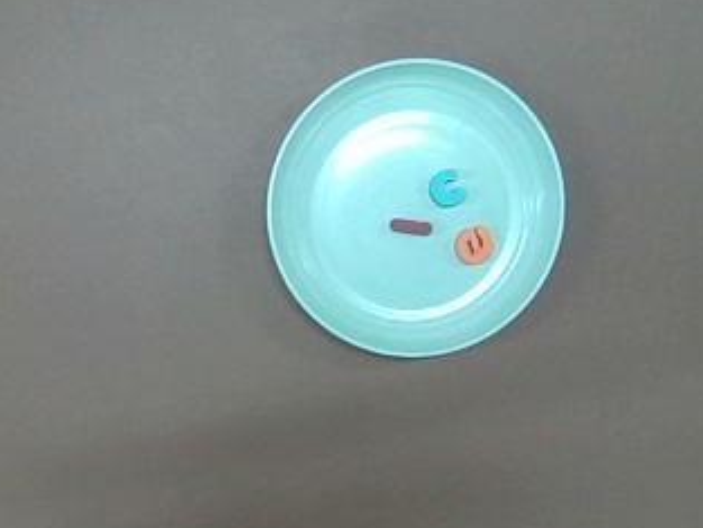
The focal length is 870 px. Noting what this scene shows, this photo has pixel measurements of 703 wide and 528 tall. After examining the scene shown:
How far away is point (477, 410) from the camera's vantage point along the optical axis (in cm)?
62.4

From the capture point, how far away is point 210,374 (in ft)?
1.99

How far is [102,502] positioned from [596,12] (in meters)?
0.48

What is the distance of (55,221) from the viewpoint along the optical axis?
1.939 feet

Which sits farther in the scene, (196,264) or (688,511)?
(688,511)

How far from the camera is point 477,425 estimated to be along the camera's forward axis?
0.62 metres

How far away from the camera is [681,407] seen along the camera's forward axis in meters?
0.64

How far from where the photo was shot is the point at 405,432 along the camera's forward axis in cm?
62.0

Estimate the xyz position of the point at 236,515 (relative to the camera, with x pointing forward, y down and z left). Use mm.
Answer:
(612, 181, 83)

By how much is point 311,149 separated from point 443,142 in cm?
9.0

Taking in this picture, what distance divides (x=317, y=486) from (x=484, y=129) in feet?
0.90

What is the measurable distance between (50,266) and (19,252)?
0.02 m

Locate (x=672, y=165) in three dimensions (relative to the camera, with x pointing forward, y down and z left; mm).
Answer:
(627, -66, -218)

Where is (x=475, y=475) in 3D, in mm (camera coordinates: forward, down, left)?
(626, 151, -87)

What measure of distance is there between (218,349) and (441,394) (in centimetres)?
16.0

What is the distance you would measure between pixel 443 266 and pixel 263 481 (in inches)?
7.80

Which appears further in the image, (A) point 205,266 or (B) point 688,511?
(B) point 688,511

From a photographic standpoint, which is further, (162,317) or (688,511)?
(688,511)

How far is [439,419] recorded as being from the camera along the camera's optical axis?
0.62 m

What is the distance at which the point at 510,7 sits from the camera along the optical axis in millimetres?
612

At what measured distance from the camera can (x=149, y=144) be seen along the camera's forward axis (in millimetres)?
594
